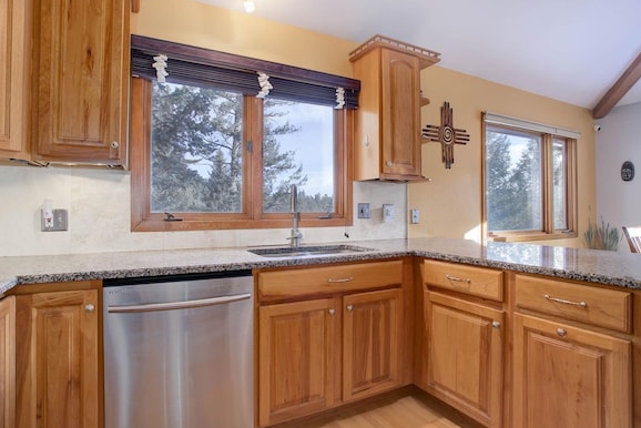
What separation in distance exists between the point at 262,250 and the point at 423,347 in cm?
109

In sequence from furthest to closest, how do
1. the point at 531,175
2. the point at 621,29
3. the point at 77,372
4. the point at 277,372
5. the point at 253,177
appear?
the point at 531,175 > the point at 621,29 > the point at 253,177 > the point at 277,372 > the point at 77,372

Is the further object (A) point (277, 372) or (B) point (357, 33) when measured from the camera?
(B) point (357, 33)

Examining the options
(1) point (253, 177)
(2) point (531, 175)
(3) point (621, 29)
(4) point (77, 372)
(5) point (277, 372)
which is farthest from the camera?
(2) point (531, 175)

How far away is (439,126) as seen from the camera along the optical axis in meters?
2.99

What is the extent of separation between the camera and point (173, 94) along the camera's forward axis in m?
2.03

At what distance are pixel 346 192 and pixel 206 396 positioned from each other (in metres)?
1.57

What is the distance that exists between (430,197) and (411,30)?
4.29 feet

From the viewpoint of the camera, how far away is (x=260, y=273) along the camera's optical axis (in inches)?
64.2

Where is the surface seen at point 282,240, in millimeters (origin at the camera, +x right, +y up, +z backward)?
(-255, -172, -2299)

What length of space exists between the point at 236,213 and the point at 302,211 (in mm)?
467

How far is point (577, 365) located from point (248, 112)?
2073 mm

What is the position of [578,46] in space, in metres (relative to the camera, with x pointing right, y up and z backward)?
(2.30, 1.50, -3.15)

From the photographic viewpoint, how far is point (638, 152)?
13.0ft

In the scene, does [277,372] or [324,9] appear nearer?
[277,372]

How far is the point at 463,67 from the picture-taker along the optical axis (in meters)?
3.07

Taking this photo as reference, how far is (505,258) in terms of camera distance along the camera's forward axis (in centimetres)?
167

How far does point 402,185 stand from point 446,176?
1.71 ft

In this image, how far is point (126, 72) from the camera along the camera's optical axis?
158 centimetres

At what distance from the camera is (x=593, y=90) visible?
3.86 m

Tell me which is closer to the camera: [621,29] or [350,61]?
[350,61]

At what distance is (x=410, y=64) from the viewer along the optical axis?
243 cm

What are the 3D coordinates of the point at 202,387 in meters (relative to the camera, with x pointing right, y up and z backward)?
(-0.51, -0.75, -1.50)
